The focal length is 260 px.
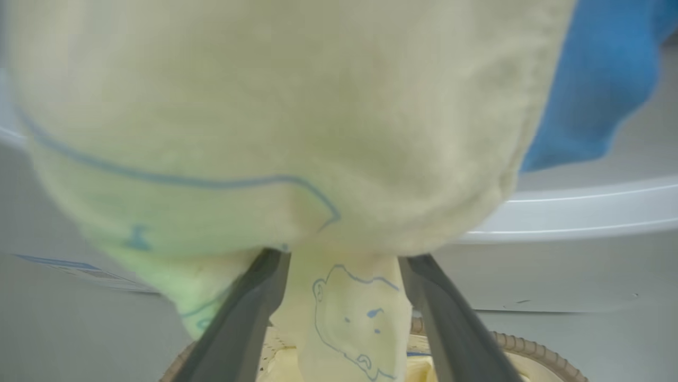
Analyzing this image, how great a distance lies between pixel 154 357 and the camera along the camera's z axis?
267 mm

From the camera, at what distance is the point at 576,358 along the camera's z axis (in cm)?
29.5
